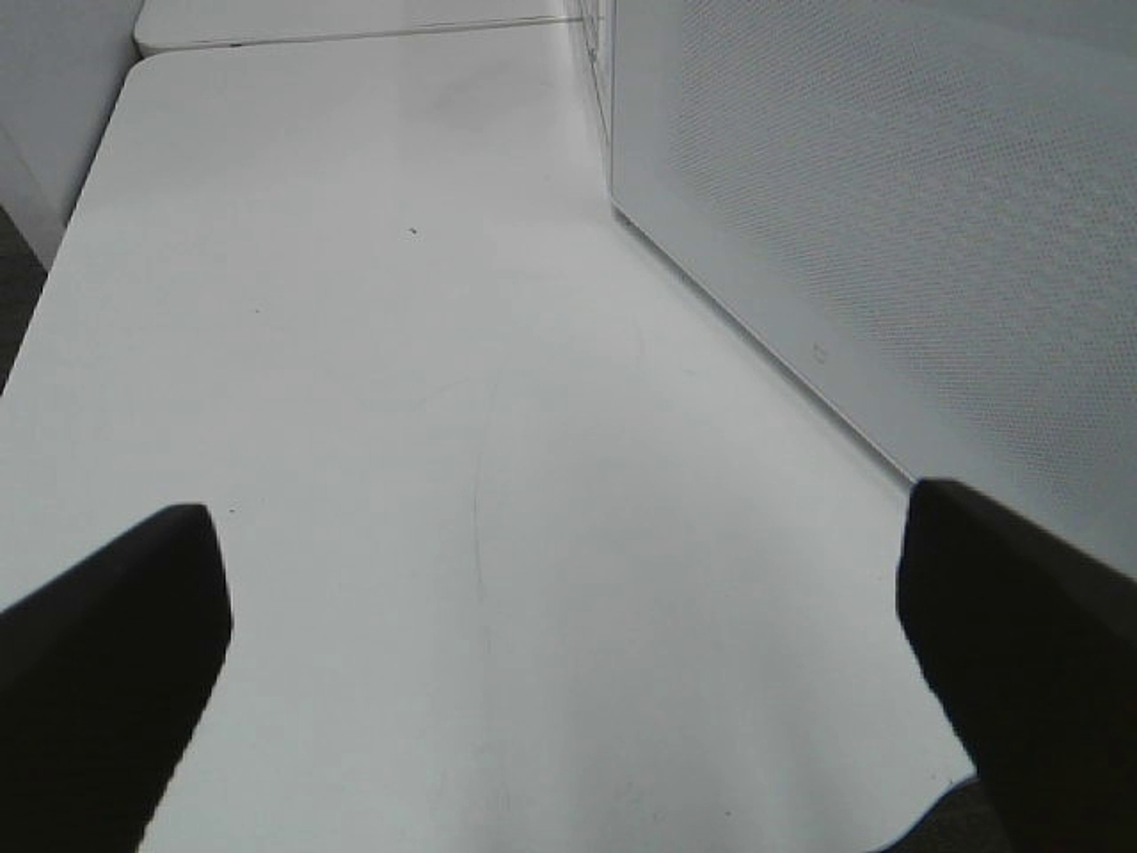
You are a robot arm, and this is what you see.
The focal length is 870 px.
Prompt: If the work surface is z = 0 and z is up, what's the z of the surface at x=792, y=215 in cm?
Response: ~9.5 cm

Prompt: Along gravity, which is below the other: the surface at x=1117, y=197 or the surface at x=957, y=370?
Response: the surface at x=957, y=370

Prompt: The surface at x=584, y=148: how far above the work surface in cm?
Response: ~0.0 cm

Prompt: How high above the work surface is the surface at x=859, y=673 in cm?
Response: ~0.0 cm

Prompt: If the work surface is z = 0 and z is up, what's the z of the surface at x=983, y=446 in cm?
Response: ~6.0 cm

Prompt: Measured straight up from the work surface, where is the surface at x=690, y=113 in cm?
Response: ~10.5 cm

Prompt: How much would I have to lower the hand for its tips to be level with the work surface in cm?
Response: ~24.0 cm

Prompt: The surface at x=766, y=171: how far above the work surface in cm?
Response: ~10.6 cm

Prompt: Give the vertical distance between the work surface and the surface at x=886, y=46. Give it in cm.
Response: ~18.5 cm

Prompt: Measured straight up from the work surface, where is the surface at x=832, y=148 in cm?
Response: ~13.6 cm

